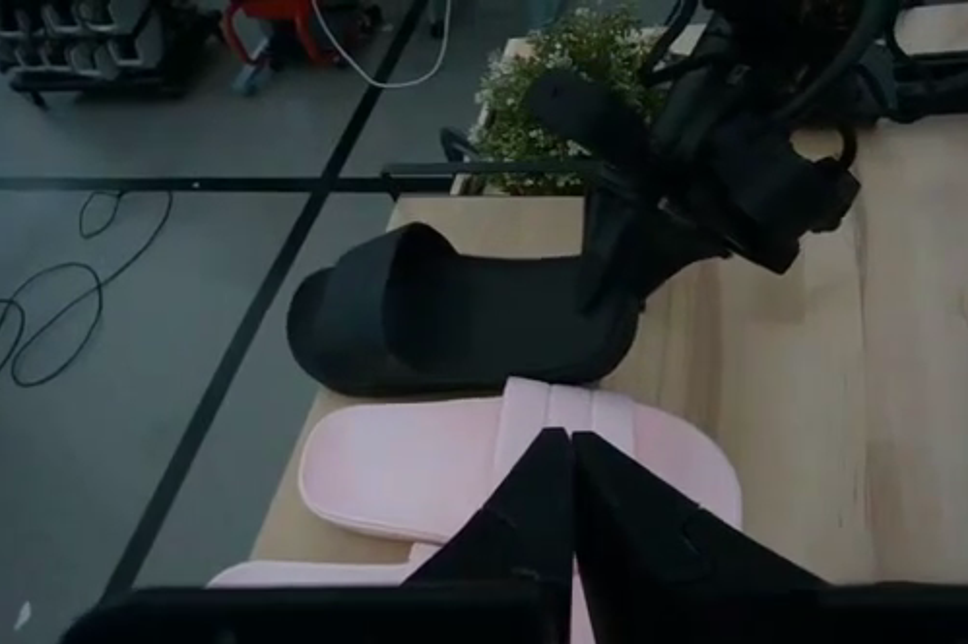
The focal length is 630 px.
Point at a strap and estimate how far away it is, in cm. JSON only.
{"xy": [352, 330], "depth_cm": 38.9}
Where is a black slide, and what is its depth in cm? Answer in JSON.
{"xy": [421, 319], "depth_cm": 41.1}
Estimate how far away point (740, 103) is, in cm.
31.0
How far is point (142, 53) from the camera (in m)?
2.638
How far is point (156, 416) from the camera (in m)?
1.837
